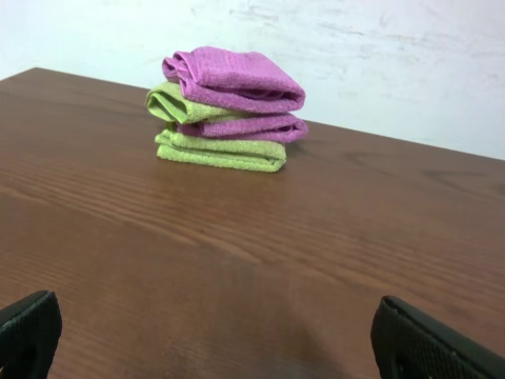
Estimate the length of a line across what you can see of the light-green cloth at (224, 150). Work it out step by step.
Physical size ~ 16.4 cm
Endpoints: (155, 139), (285, 161)
Size in pixels = sqrt((285 - 155)**2 + (161 - 139)**2) = 132 px
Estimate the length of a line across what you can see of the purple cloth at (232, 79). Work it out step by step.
Physical size ~ 16.2 cm
Endpoints: (163, 70), (301, 88)
Size in pixels = sqrt((301 - 163)**2 + (88 - 70)**2) = 139 px
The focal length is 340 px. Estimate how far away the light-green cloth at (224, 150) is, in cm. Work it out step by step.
Depth = focal length * physical size / size in pixels = 340 * 16.4 / 132 = 42.2 cm
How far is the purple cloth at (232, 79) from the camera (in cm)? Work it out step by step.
Depth = focal length * physical size / size in pixels = 340 * 16.2 / 139 = 39.6 cm
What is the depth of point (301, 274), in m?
0.305
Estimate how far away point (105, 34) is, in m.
0.650
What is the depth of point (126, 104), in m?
0.572
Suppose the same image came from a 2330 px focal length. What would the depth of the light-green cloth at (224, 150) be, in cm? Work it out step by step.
Depth = focal length * physical size / size in pixels = 2330 * 16.4 / 132 = 289.5 cm
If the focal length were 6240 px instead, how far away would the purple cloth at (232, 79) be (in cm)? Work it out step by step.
Depth = focal length * physical size / size in pixels = 6240 * 16.2 / 139 = 727.3 cm
